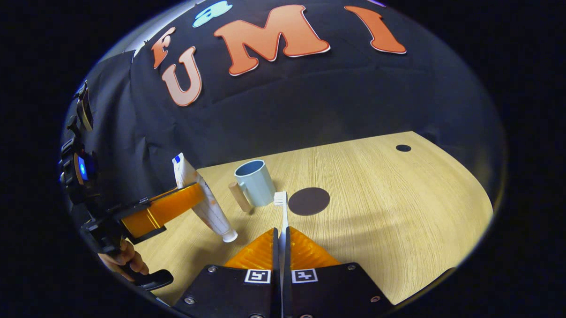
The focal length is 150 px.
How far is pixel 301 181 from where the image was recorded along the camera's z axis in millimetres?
358

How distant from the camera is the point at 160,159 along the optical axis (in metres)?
0.607

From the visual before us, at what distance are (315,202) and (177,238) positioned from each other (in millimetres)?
350

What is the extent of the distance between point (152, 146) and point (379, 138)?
107.8cm

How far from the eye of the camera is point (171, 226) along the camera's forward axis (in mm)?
294

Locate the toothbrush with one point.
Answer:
[285,219]

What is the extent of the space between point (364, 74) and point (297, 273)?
516 mm

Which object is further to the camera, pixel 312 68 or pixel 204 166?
pixel 204 166

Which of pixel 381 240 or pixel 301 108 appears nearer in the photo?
pixel 381 240

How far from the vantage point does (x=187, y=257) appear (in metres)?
0.194

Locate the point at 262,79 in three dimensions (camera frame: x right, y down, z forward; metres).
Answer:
(-0.064, -0.291, 0.421)

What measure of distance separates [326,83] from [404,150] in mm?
325

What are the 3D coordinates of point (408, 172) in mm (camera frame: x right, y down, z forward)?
(292, 32, 257)

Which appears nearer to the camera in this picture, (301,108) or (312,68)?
(312,68)

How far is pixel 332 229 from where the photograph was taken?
20.8 cm

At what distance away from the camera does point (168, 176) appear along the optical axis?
0.608m

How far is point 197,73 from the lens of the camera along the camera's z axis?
1.418ft

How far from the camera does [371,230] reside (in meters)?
0.178
